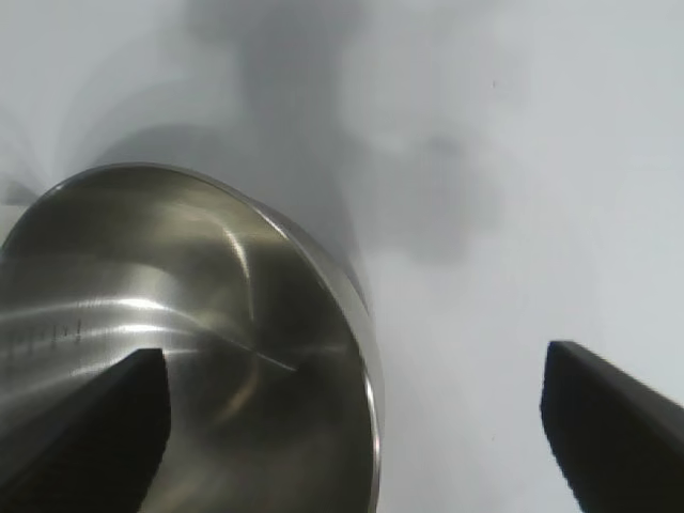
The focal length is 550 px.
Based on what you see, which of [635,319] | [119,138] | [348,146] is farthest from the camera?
[119,138]

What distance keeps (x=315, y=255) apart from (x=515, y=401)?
0.409 feet

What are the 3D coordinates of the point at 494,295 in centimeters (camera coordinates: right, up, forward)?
(7.1, -2.4, 26.3)

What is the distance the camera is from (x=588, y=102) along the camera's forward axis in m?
0.248

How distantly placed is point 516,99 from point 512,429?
0.155 m

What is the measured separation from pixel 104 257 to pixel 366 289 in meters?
0.131

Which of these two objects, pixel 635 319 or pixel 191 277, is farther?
pixel 191 277

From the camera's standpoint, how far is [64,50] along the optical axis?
13.12 inches

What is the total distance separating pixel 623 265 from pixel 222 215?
19.0 centimetres

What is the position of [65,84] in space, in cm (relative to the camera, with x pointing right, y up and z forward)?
(-16.9, 9.6, 33.4)

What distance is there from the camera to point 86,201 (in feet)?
0.775

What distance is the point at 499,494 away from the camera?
0.265 metres

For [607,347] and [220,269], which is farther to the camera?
[220,269]

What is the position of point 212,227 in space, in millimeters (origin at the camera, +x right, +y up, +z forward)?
(-69, 9, 286)

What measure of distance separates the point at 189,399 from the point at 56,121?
0.187m

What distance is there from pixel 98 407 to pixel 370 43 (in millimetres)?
231

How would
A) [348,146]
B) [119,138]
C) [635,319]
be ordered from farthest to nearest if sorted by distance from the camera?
1. [119,138]
2. [348,146]
3. [635,319]

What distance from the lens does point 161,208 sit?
265 mm

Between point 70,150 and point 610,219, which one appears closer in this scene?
point 610,219

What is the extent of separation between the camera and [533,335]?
0.258 m

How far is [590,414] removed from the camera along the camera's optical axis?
10.1cm

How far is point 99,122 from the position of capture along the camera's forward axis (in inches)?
12.90

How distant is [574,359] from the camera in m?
0.107
